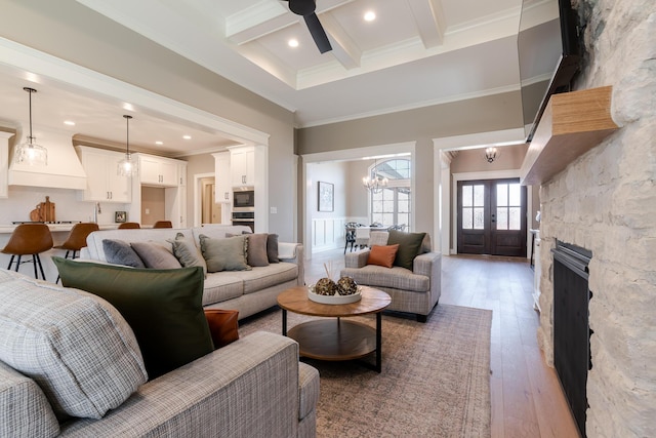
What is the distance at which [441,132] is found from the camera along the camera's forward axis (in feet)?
16.2

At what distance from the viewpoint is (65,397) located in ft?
2.02

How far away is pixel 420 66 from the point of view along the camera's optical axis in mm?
3871

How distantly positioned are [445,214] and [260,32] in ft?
21.4

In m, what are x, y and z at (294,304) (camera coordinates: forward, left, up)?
(2.08, 0.23, -0.59)

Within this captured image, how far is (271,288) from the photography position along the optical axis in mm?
3162

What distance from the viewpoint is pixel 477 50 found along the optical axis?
3.50 metres

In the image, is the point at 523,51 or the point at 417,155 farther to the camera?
the point at 417,155

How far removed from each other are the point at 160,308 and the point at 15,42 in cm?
297

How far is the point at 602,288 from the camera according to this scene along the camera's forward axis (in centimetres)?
114

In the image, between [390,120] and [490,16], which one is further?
[390,120]

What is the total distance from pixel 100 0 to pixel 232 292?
9.63 feet

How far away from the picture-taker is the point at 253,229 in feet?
17.5

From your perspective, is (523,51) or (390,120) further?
(390,120)

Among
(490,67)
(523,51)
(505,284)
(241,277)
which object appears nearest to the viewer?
(523,51)

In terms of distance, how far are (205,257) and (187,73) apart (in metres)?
2.29

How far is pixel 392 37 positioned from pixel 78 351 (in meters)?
4.15

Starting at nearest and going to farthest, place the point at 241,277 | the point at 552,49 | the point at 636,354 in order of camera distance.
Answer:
1. the point at 636,354
2. the point at 552,49
3. the point at 241,277

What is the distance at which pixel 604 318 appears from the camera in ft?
3.61

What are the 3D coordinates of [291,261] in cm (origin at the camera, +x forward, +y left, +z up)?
(369, 45, -52)

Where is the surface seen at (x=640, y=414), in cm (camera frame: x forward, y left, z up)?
(87, -90, -57)

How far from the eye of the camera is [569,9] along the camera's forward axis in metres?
1.34

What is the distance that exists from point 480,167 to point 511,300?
16.4 feet
